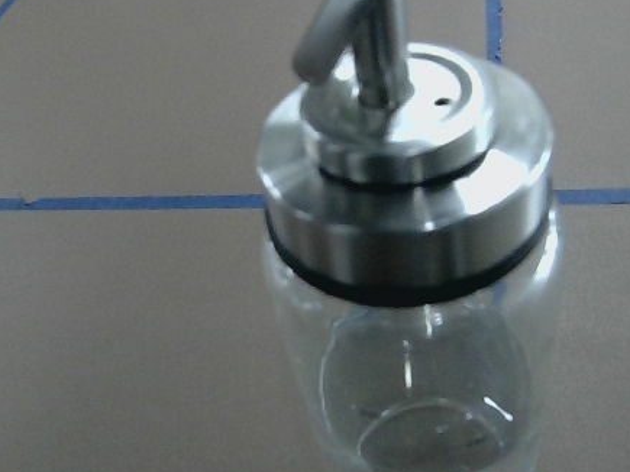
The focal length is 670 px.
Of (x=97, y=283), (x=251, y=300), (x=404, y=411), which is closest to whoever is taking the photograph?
(x=404, y=411)

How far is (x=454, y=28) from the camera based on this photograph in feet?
1.434

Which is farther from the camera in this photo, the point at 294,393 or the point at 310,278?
the point at 294,393

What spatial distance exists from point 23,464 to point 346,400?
188 millimetres

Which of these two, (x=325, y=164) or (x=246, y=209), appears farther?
(x=246, y=209)

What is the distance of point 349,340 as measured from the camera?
124 millimetres

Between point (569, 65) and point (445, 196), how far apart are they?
330 mm

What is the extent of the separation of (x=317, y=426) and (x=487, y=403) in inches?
1.59

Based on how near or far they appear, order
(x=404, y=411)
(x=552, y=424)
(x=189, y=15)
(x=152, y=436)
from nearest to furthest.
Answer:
(x=404, y=411) < (x=552, y=424) < (x=152, y=436) < (x=189, y=15)

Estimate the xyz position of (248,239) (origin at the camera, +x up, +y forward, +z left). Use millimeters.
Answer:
(-2, 335, 33)

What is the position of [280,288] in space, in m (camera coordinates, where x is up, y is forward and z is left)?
(-0.010, 0.124, 0.006)

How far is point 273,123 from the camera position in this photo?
0.118 metres

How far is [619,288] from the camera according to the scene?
0.281m

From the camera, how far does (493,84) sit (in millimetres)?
111

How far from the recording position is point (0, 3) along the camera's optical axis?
1.873ft

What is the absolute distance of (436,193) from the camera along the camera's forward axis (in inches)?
4.01

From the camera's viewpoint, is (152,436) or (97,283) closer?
(152,436)

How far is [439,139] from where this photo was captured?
100 millimetres

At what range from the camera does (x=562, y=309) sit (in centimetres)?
27.9

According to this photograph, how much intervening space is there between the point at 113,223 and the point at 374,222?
28.3cm

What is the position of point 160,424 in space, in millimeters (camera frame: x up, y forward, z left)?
(-76, 272, 63)

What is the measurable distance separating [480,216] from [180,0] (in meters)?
0.479

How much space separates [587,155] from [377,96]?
265 mm
